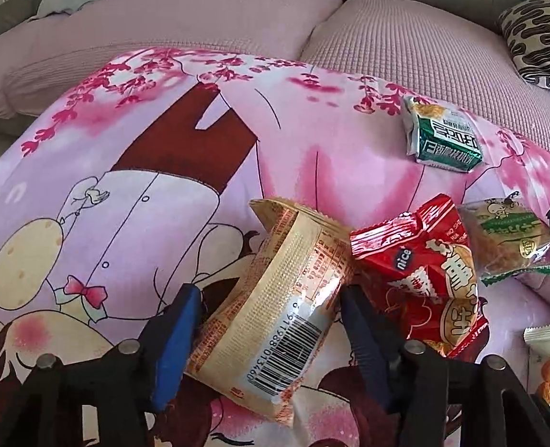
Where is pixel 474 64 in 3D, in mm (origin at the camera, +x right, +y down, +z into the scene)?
(289, -225, 305)

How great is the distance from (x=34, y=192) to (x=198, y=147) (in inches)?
5.02

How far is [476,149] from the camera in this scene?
0.18m

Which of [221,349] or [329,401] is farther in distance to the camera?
[329,401]

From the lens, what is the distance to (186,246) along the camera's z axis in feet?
0.48

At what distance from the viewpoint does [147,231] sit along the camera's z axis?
0.481 feet

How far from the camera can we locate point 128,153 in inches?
6.97

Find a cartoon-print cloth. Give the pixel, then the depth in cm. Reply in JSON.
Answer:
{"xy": [127, 173], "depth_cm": 16.7}

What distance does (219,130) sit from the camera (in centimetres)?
19.3

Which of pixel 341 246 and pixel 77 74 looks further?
pixel 77 74

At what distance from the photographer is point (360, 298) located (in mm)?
103

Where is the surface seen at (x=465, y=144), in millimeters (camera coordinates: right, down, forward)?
(141, -57, 178)

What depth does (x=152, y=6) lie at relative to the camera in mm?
450

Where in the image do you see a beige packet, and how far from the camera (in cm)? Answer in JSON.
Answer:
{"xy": [277, 307], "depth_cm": 10.3}

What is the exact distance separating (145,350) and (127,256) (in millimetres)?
80

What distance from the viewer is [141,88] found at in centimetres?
22.8

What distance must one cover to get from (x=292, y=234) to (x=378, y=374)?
6.1 centimetres

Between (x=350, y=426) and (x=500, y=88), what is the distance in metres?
0.42

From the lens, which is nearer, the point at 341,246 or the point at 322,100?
the point at 341,246
